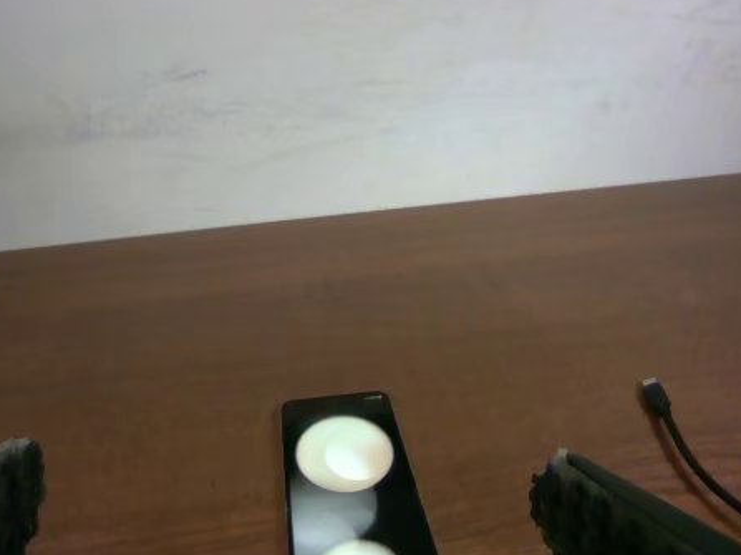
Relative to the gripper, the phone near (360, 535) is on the right.
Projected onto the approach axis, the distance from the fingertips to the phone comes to 11.8cm.
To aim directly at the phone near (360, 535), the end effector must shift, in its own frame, down.
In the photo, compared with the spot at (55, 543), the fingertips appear higher.
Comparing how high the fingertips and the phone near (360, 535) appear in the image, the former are higher.
